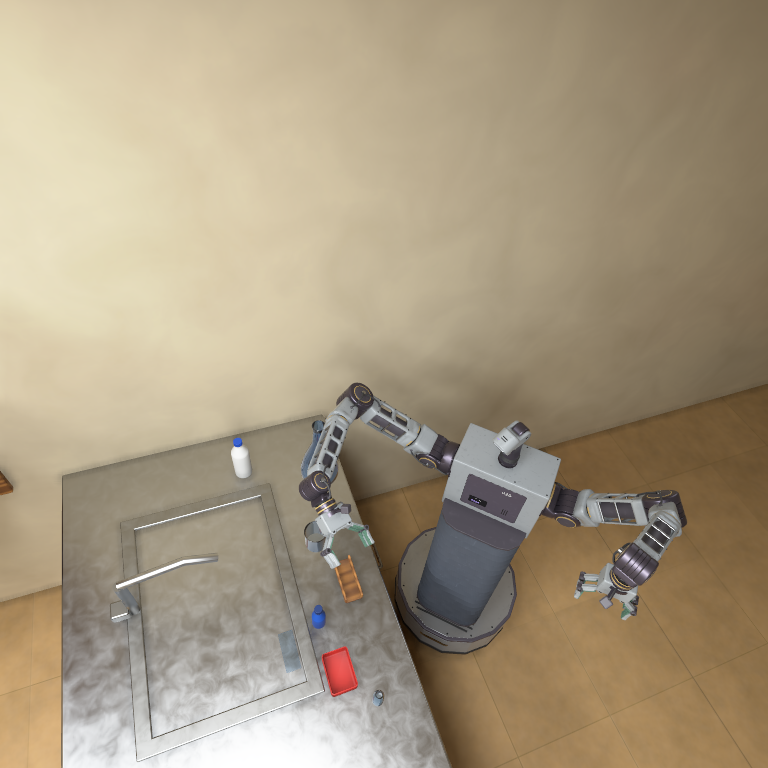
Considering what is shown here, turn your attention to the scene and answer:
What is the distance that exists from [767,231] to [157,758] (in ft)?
10.974

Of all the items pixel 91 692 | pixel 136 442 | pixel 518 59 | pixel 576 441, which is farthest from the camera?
pixel 576 441

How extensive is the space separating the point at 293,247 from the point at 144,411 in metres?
0.899

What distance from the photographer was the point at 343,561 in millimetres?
2119

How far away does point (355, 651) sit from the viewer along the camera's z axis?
1.920 metres

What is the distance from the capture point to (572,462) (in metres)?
3.607

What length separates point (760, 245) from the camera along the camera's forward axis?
2.822 meters

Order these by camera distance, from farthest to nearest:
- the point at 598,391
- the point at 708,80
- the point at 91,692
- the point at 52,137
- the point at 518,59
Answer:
the point at 598,391
the point at 708,80
the point at 91,692
the point at 518,59
the point at 52,137

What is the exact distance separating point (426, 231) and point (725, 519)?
2.742m

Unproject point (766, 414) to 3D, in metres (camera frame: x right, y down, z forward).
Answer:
(2.727, 0.217, 4.004)

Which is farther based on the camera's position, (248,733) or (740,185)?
(740,185)

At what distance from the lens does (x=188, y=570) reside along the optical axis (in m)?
2.063

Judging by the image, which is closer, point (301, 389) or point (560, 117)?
point (560, 117)

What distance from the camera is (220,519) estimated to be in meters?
2.205

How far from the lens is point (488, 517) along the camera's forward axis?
6.819 feet

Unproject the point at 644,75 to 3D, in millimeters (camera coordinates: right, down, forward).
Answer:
(858, -1016, 1850)

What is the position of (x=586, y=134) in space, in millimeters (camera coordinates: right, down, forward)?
(701, -864, 1944)

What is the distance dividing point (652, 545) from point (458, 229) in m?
1.240

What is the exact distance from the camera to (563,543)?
10.589ft

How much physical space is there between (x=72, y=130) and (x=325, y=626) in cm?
168.3

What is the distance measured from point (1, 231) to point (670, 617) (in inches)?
133.09

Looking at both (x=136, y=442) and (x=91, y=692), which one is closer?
(x=91, y=692)

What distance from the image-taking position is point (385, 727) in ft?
5.833
